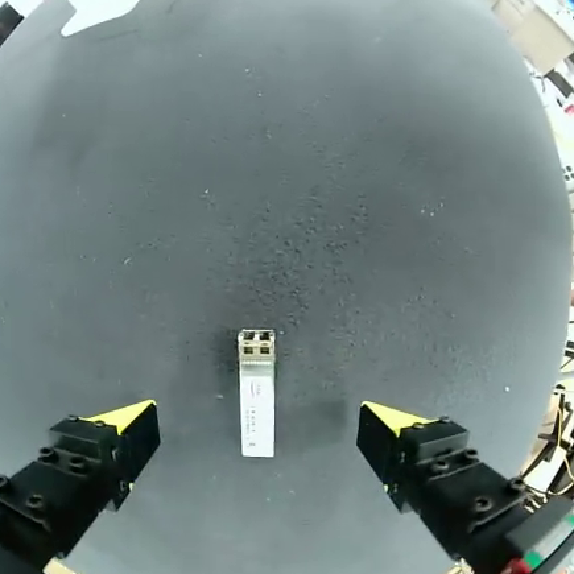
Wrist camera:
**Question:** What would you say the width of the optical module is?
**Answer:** To fit around the optical module, the fingers should spread 0.013 meters.

